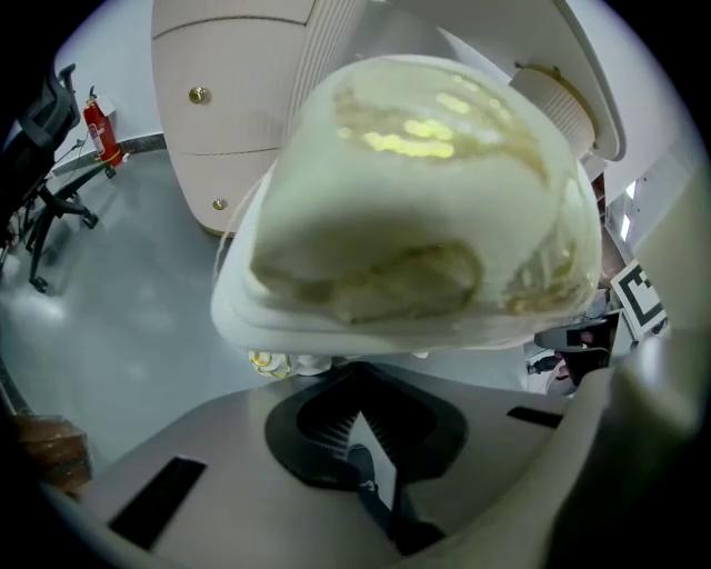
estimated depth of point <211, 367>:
0.275 m
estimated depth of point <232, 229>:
0.362 m
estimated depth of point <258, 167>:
0.248 m
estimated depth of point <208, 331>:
0.299 m
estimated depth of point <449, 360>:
0.475 m
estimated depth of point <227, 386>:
0.273 m
